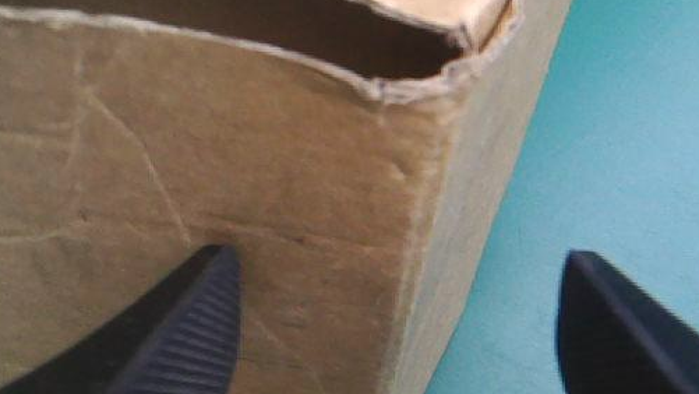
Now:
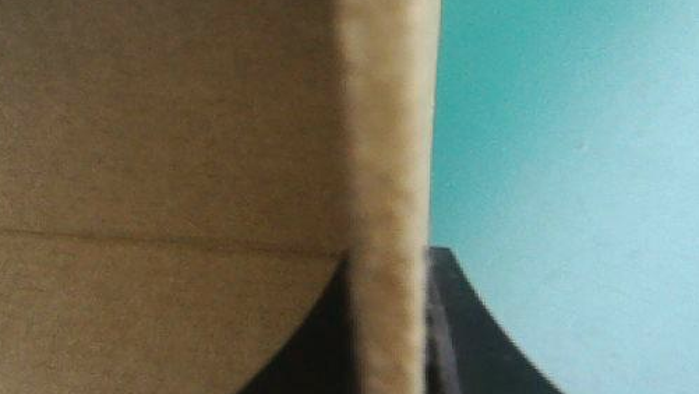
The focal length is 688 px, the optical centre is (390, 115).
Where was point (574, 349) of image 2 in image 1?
[587, 176]
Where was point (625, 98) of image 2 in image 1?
[634, 25]
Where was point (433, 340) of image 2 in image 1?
on the gripper
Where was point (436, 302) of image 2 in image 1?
on the gripper
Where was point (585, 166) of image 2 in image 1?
[603, 69]
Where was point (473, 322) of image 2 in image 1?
on the gripper
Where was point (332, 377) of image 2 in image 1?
on the gripper
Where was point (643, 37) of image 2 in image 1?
out of view
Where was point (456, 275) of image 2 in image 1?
on the gripper
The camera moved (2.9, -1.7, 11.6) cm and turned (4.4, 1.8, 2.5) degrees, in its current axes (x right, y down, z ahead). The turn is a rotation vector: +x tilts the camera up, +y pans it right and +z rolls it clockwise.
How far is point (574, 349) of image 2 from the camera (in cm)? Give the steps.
Match in image 1: (587, 176)
Lens distortion: small
With the camera's turn undone = (587, 176) rotated by (-4.4, -1.8, -2.5) degrees = (569, 221)
Parallax in y = 221 - 349 = -128 px
Pixels from centre = 221 - 115 = 106 px
Depth = (focal length · move down - pixels from centre · move ahead) / parallax = (688 · (-1.7) - 106 · 11.6) / (-128) = (-1169.6 - 1229.6) / (-128) = -2399.2 / (-128) = 18.7 cm
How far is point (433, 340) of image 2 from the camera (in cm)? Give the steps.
Match in image 1: it moves with the camera, so can't triangulate
Estimated depth ≈ 8.8 cm
